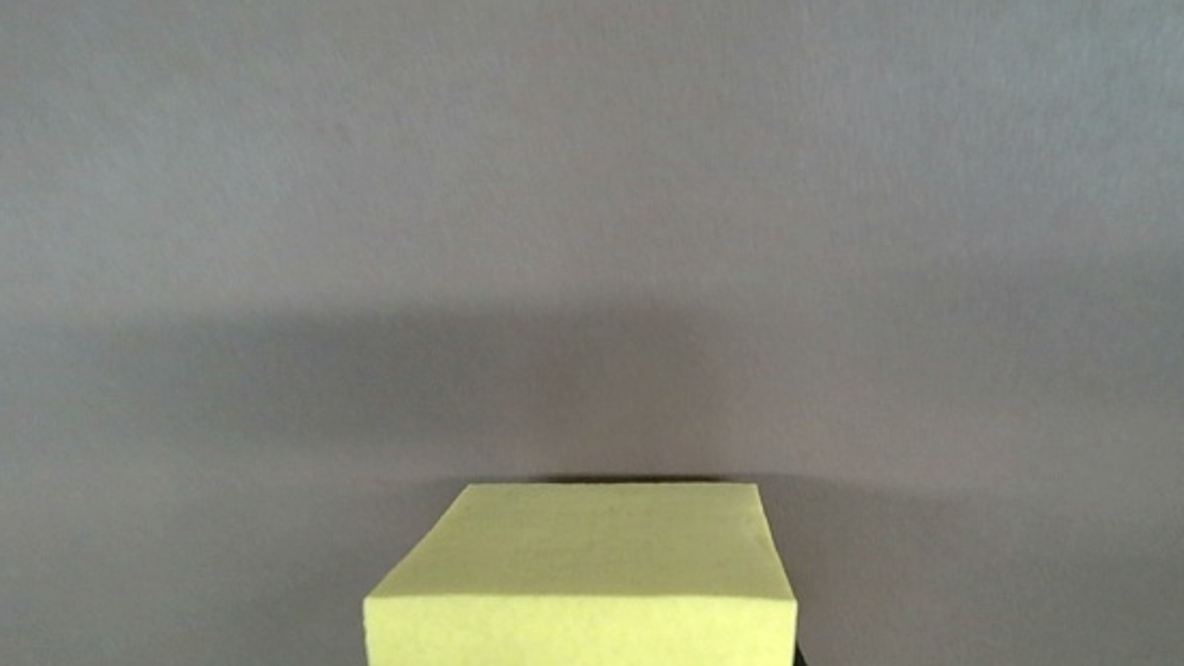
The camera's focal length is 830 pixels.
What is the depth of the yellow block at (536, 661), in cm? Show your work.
Real span ~ 5.8 cm
Endpoints: (370, 661), (791, 661)
Span in pixels = 791 - 370 = 421 px
Distance from the camera = focal length * real span / span in pixels = 830 * 5.8 / 421 = 11.4 cm
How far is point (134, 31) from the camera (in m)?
0.18
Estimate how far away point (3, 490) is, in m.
0.20
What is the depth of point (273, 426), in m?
0.19
